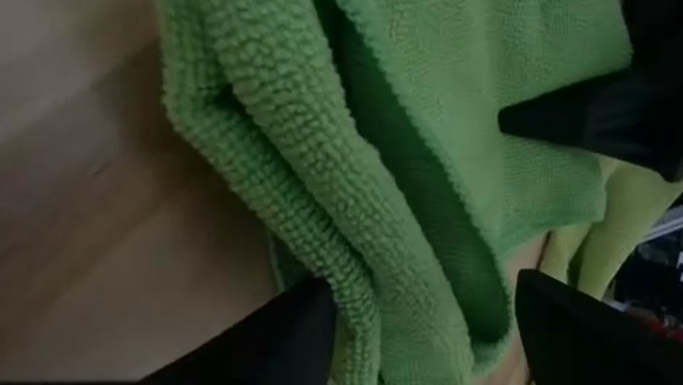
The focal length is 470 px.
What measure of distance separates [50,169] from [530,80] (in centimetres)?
15.2

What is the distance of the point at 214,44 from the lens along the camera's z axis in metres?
0.073

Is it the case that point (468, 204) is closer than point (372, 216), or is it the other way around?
point (372, 216)

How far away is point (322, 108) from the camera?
0.259 ft

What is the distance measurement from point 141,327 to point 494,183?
0.427ft

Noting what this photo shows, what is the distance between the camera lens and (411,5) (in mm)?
126

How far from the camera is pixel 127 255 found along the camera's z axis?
8.9cm

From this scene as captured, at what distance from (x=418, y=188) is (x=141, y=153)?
6.2 centimetres

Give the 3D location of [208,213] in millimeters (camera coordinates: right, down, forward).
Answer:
(-27, 4, 100)

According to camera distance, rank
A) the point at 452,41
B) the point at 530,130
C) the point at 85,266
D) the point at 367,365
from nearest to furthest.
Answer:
the point at 85,266
the point at 367,365
the point at 452,41
the point at 530,130

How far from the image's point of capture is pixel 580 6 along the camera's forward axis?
166 millimetres

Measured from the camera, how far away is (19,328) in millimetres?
78

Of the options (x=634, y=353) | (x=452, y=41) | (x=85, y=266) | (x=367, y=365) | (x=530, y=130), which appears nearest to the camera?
(x=634, y=353)

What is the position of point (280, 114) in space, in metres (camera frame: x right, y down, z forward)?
(-0.010, -0.012, 0.078)

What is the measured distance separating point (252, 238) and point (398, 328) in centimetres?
4.0

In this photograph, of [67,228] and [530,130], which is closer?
[67,228]

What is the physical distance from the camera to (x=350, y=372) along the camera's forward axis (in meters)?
0.111

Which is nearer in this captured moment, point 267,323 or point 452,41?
point 267,323

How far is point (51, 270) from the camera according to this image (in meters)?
0.080

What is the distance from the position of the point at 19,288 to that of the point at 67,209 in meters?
0.014

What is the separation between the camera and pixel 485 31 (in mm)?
154

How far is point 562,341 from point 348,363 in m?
0.051

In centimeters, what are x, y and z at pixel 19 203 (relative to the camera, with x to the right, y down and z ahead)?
(-4.8, 0.2, 7.5)
